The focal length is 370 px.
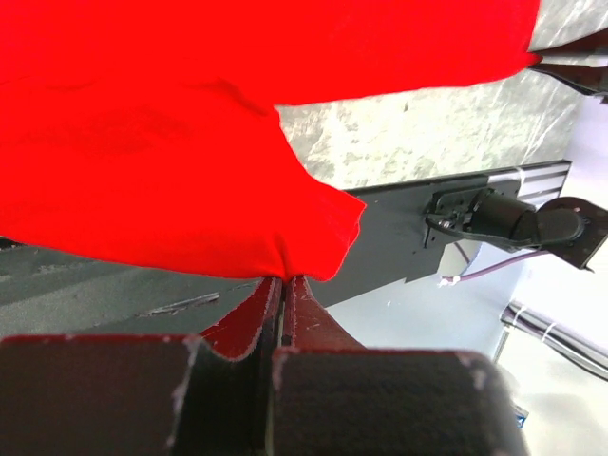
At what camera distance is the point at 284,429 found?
0.03m

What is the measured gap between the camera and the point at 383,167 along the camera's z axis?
354 millimetres

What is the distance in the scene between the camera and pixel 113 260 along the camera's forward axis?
225 millimetres

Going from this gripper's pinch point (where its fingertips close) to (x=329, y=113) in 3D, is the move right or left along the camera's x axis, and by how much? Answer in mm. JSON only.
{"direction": "right", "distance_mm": 27}

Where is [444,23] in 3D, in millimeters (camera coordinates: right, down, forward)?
(124, -181, 322)

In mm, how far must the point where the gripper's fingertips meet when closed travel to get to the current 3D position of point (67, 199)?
129

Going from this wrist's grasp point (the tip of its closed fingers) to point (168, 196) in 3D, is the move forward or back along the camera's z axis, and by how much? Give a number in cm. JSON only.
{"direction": "forward", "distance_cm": 7.0}

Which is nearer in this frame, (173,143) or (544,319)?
(173,143)

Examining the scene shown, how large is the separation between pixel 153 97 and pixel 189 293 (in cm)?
13.9

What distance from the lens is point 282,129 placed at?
26.3 centimetres

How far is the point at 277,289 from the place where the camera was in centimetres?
11.5

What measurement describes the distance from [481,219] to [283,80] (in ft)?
1.04

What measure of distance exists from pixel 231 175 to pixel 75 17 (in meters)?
0.11

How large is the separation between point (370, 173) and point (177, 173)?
0.615 feet

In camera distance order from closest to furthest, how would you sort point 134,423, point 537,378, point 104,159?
point 134,423 < point 104,159 < point 537,378

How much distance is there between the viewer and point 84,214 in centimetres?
19.9

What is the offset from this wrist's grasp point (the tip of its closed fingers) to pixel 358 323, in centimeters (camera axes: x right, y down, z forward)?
(7.0, 8.8, 27.5)

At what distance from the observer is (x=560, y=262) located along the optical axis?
67.4 cm

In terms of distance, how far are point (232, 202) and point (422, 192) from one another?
24.3cm

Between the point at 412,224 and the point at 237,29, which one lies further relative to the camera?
the point at 412,224

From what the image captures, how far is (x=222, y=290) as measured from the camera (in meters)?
0.29

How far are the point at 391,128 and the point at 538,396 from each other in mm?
744

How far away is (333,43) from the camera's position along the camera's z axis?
0.868 ft

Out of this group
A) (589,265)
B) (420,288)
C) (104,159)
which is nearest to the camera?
(104,159)

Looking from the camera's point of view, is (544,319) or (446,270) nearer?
(446,270)

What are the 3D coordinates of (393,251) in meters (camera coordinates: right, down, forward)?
(0.101, 0.023, 0.411)

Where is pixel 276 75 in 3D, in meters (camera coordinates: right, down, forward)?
(-0.017, -0.102, 0.244)
